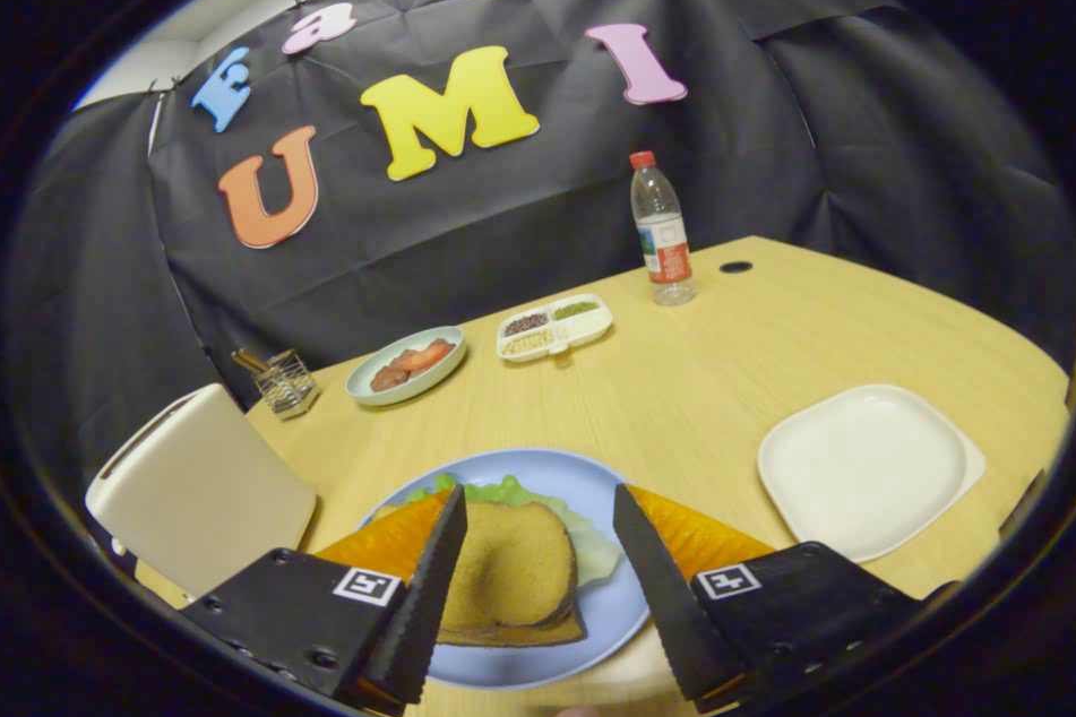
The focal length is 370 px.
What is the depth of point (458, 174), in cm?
72.3
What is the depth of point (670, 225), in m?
0.443
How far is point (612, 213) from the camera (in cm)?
78.2
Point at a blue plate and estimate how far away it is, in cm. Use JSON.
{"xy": [556, 473], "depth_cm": 23.2}
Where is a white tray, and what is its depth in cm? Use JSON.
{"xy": [576, 329], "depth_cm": 49.4}
